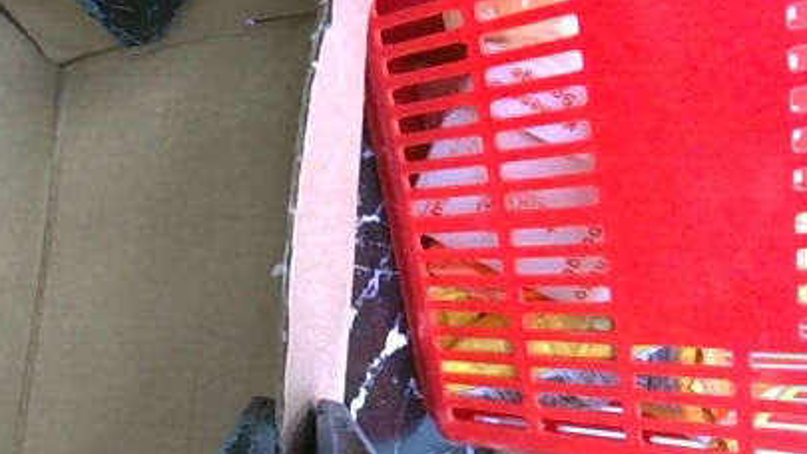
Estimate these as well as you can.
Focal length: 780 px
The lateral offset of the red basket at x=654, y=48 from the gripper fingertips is 0.144m to the right.
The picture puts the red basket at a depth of 0.315m.
